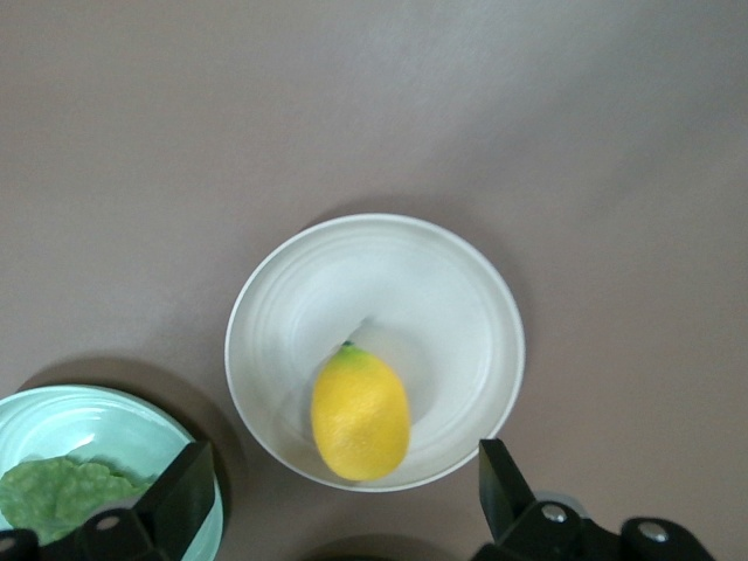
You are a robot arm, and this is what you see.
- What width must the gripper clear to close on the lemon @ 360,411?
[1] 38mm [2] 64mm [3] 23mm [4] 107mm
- 2
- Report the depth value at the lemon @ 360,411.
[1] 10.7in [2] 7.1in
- 1
